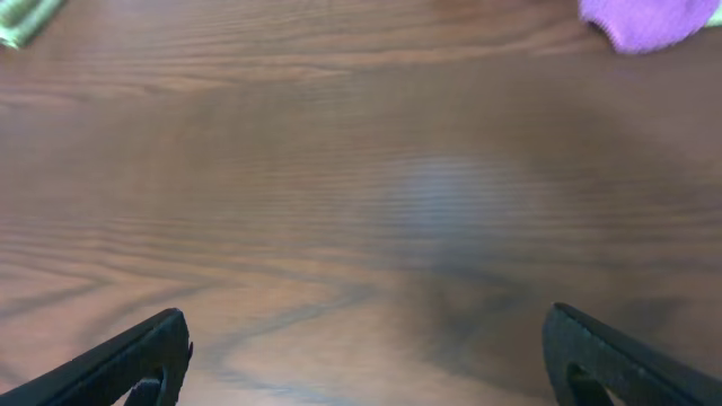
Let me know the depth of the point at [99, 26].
16.6 inches

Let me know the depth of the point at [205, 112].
12.6 inches

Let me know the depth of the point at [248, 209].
10.5 inches

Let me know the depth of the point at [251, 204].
10.6 inches

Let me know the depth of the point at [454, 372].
7.6 inches

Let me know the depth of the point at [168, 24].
15.4 inches

